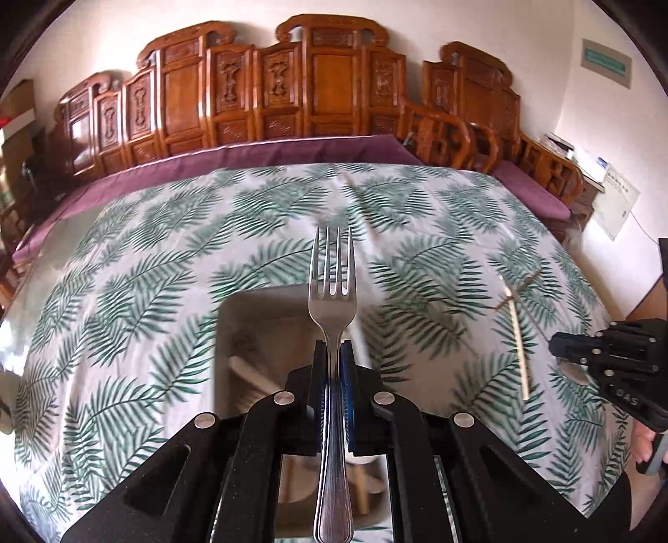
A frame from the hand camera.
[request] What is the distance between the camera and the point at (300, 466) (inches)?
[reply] 6 in
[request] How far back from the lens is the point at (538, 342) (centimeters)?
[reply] 26 cm
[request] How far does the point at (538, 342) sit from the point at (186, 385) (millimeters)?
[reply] 431 mm
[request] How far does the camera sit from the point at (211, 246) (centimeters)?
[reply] 35 cm
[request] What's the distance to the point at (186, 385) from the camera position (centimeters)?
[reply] 21 cm
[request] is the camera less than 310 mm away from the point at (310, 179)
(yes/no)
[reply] No
